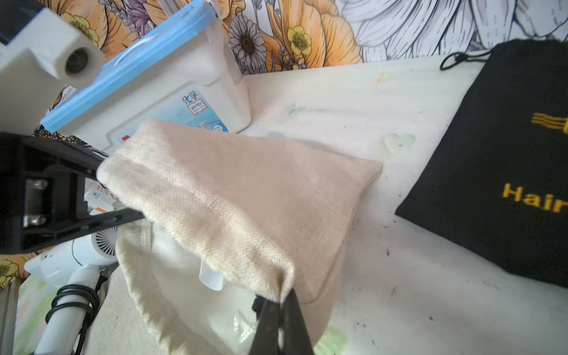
In camera coordinates, the point at 487,192 has a depth of 17 centimetres.
The point at 216,88 sits 33 centimetres from the camera.
distance from the point at 180,57 to the point at 447,39 is roughly 40 centimetres
Out of the point at 418,93 and the point at 284,95, the one further from the camera is the point at 284,95.
Of the pair the point at 101,224 and the point at 447,39, the one farther out is the point at 447,39.
